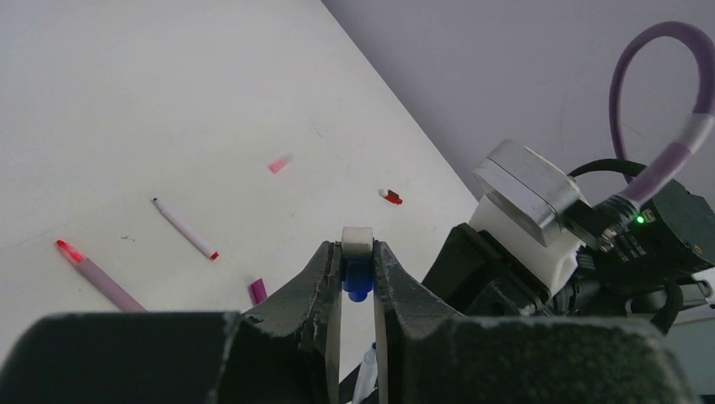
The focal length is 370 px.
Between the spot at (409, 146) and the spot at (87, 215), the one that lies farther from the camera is the spot at (409, 146).
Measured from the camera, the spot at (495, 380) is 3cm away.
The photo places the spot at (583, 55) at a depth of 65cm.
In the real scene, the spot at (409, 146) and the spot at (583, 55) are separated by 35cm, point to point.
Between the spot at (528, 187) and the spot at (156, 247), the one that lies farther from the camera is the spot at (156, 247).
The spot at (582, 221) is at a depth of 15cm.
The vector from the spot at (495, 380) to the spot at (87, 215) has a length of 39cm.
